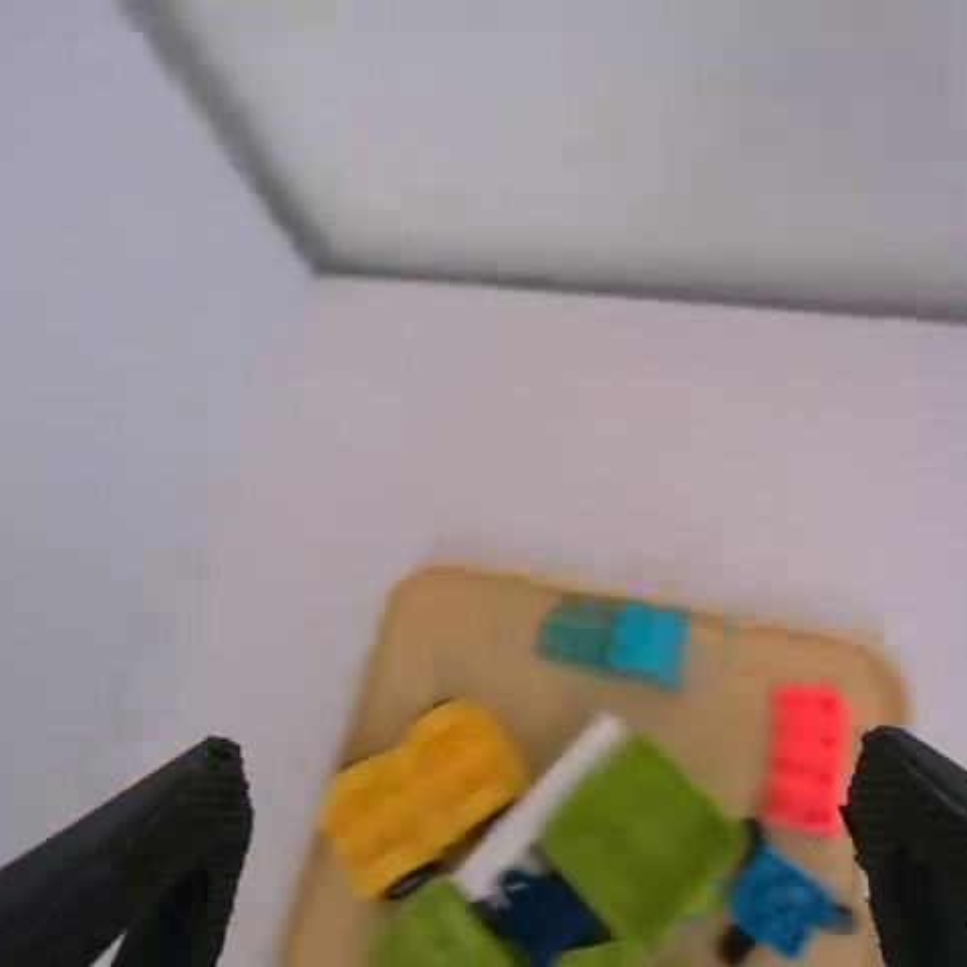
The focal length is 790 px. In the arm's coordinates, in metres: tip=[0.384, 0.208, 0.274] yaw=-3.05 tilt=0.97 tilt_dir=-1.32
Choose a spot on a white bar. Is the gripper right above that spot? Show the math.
White bar: at (550, 808)
Spot straight below the gripper: (692, 871)
Gap right in the picture ≈ -0.059 m
Gap up in the picture ≈ 0.026 m
Picture right, in the arm's axes = (cos(yaw), sin(yaw)) = (cos(-3.05), sin(-3.05)) = (-0.996, -0.091)
Picture up, in the arm's axes = (-sin(yaw), cos(yaw)) = (0.091, -0.996)
Move = gap right × picture right + gap up × picture up = -0.059 × (-0.996, -0.091) + 0.026 × (0.091, -0.996) = (0.061, -0.021) m
Goal = tip + move = (0.384, 0.208) + (0.061, -0.021) = (0.445, 0.187) m
Length of the move = √(0.061² + (-0.021)²) = 0.065 m
Lined up (within 0.02 m)? 0.065 ≥ 0.02, so no
